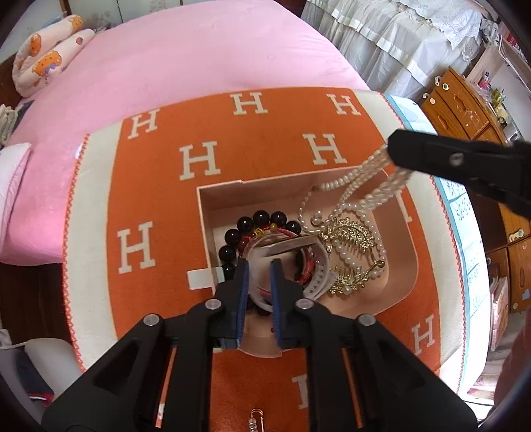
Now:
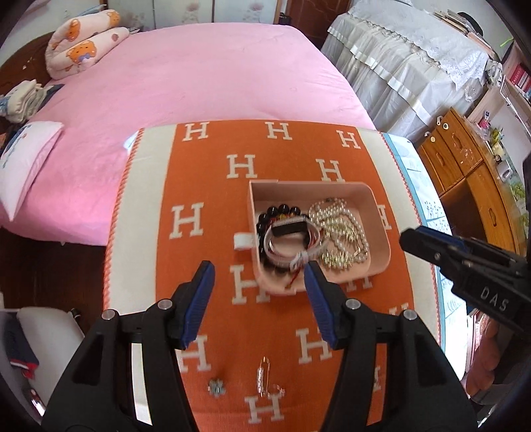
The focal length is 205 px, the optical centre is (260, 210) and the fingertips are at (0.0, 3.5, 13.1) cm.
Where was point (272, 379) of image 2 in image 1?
[269, 428]
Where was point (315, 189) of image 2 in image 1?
[305, 179]
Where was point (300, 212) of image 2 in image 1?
[286, 219]
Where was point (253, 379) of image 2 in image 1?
[244, 430]
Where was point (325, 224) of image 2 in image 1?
[326, 232]
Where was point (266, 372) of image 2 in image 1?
[259, 422]
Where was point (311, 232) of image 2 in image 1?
[305, 249]
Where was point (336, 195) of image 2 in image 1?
[336, 183]
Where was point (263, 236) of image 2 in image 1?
[233, 265]
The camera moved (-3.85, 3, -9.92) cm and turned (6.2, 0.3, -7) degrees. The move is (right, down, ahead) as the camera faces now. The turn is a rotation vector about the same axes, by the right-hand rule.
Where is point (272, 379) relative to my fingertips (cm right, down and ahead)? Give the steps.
In image 1: (269, 428)
Lens distortion: too large to triangulate
Depth: about 20.2 cm
Right of the camera: about 1.6 cm
Down from the camera: about 22.5 cm
Offset = (right, down, depth) - fingertips = (1.6, 22.5, 20.2) - (0.0, 3.5, 13.1) = (1.6, 19.0, 7.1) cm
Between the fingers? no
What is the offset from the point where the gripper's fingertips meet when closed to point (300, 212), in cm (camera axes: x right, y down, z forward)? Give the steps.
In image 1: (286, 219)
Lens distortion: small
With the camera's turn undone = (286, 219) rotated by (-6.2, -0.3, 7) degrees = (283, 244)
Shift in y = 244 - 212 = 32 px
Pixels from centre = 244 - 210 = 34 px
Depth = (focal length * move down - pixels from centre * move ahead) / shift = (205 * 3 - 34 * (-9.92)) / 32 = (615 - (-337.28)) / 32 = 952.28 / 32 = 29.8 cm
Right of the camera = (x - centre x) * depth / focal length = (300 - 260) * 29.8 / 205 = 5.8 cm
Down from the camera = (y - centre y) * depth / focal length = (212 - 210) * 29.8 / 205 = 0.3 cm
Offset = (right, down, depth) - fingertips = (5.8, 0.3, 29.8) - (0.0, 3.5, 13.1) = (5.8, -3.2, 16.7) cm
Between the fingers? no
